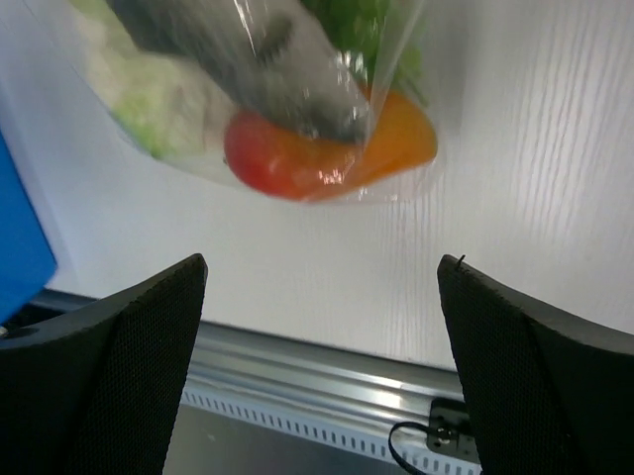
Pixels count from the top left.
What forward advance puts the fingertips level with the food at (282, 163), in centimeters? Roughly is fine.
About 8 centimeters.

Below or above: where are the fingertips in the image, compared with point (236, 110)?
The fingertips appear below point (236, 110) in the image.

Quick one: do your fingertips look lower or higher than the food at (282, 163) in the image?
The fingertips are lower in the image.

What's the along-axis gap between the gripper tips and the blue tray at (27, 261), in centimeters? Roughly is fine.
15 centimeters forward.

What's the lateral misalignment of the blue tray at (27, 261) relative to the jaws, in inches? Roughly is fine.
Looks like 12 inches left.

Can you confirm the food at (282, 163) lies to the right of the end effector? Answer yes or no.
no

